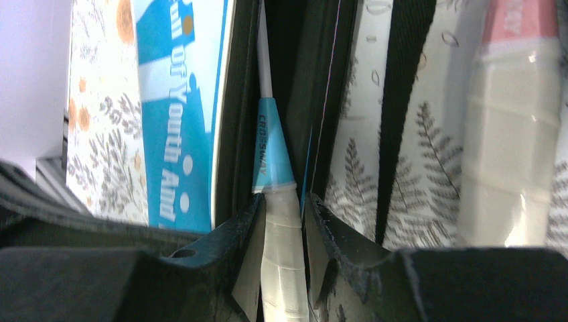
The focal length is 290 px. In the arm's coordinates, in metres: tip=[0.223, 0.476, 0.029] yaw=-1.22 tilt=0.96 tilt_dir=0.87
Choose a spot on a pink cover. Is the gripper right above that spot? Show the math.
Pink cover: at (521, 19)
Where the gripper would land: (285, 199)
Gap right in the picture ≈ 0.092 m
Gap up in the picture ≈ 0.068 m
Picture right, in the arm's axes = (cos(yaw), sin(yaw)) = (cos(-1.22), sin(-1.22)) = (0.344, -0.939)
Picture up, in the arm's axes = (-sin(yaw), cos(yaw)) = (0.939, 0.344)
Move = gap right × picture right + gap up × picture up = 0.092 × (0.344, -0.939) + 0.068 × (0.939, 0.344) = (0.096, -0.063) m
New position = tip + move = (0.223, 0.476) + (0.096, -0.063) = (0.319, 0.413) m
Distance to move = √(0.096² + (-0.063)²) = 0.115 m
Lined up (within 0.02 m)? 0.115 ≥ 0.02, so no
